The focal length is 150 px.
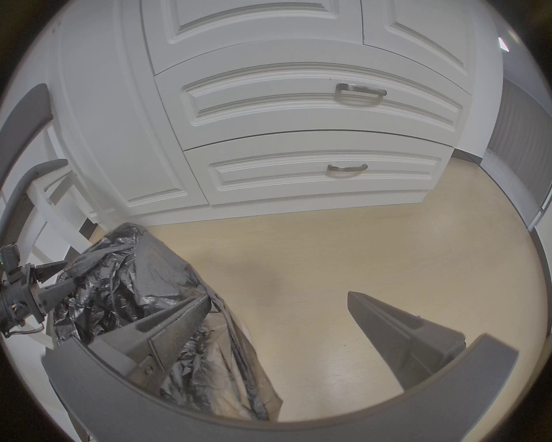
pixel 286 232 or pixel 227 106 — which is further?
pixel 286 232

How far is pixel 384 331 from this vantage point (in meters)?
0.05

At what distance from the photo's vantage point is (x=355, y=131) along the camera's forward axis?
10.89 inches

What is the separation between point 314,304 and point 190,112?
19.34 inches

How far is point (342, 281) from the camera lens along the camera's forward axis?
13.04 inches

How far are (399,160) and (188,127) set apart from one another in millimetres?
535

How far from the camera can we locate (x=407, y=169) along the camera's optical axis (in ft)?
1.11

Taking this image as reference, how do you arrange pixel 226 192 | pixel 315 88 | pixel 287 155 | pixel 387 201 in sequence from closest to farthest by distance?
pixel 315 88
pixel 287 155
pixel 226 192
pixel 387 201

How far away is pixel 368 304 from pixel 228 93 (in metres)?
0.35

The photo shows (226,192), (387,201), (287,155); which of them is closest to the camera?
(287,155)

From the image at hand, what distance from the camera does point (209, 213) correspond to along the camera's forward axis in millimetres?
476

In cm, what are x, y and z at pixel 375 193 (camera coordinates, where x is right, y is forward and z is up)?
(32.3, 42.4, 9.0)

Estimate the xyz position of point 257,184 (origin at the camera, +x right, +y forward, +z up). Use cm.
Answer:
(-4.9, 38.9, 9.7)

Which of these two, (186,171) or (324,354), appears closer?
(324,354)

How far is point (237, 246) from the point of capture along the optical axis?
1.405ft

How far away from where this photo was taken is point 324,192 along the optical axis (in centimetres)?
41.1

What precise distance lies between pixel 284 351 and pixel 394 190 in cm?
55.4

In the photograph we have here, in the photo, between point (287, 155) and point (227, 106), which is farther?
point (287, 155)

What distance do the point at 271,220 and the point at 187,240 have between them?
11.70 inches

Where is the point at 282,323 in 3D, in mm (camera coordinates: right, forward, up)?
(14, 288, -224)

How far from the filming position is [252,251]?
1.354 ft

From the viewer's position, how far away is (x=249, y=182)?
15.07 inches

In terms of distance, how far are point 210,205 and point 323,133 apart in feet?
1.24
